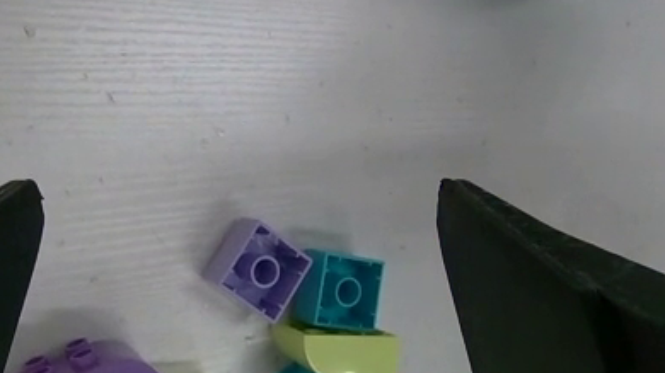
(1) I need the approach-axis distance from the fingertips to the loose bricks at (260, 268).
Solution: Approx. 50 mm.
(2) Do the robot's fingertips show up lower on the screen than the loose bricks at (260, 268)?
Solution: No.
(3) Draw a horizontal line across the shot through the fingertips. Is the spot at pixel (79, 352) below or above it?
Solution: Below.
